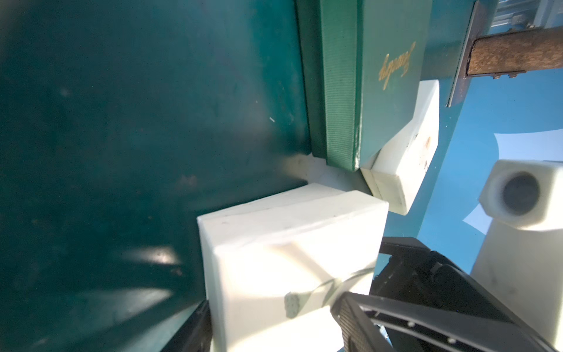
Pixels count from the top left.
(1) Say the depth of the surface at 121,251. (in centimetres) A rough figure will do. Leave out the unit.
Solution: 7
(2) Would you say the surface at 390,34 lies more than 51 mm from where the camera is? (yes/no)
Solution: Yes.
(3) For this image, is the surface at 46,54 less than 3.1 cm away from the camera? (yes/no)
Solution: No.
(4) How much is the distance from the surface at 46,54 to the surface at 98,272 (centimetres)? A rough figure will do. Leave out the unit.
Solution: 6
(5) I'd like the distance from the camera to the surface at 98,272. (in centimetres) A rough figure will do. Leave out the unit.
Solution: 7
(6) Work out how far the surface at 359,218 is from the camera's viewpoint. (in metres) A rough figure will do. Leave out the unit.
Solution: 0.09
